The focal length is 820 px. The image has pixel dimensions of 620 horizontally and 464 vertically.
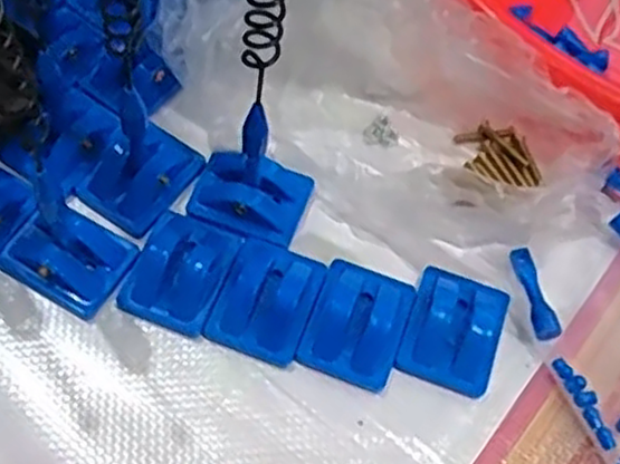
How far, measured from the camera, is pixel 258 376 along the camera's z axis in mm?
295

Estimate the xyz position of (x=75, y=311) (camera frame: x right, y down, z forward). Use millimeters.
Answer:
(-87, 29, 299)

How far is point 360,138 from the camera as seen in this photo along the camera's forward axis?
1.155ft

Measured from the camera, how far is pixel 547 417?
0.298m

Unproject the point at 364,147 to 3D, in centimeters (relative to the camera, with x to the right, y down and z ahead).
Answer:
(2.3, -3.6, 34.9)

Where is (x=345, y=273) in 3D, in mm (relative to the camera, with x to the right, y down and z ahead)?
(13, 16, 310)

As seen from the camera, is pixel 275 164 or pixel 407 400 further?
pixel 275 164

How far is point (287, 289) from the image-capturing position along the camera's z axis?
0.301 metres

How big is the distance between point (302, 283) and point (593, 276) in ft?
0.390

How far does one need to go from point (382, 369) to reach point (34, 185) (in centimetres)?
15.1

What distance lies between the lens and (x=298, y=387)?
0.967ft

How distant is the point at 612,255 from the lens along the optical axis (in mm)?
335

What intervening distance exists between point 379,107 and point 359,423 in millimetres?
140

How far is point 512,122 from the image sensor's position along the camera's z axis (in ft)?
1.179

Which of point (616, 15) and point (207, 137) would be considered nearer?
point (207, 137)

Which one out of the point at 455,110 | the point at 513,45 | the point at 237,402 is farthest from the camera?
the point at 455,110

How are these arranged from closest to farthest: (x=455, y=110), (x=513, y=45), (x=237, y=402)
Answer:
(x=237, y=402) → (x=513, y=45) → (x=455, y=110)

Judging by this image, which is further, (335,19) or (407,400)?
(335,19)

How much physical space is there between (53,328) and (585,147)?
21.8cm

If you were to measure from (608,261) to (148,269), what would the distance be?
0.183 metres

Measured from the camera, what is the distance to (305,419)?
0.949 feet

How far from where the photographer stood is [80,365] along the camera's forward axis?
0.292 meters

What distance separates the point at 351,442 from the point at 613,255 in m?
0.135
